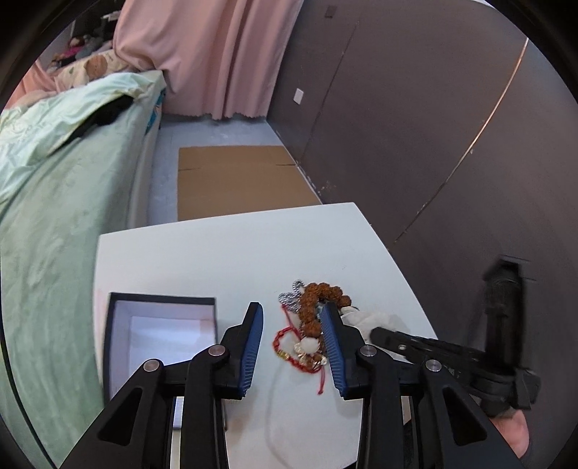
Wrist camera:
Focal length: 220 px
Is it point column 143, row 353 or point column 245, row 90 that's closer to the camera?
Point column 143, row 353
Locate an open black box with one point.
column 159, row 339
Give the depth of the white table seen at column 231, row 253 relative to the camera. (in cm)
Approximately 28.1 centimeters
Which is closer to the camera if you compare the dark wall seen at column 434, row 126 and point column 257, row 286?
Point column 257, row 286
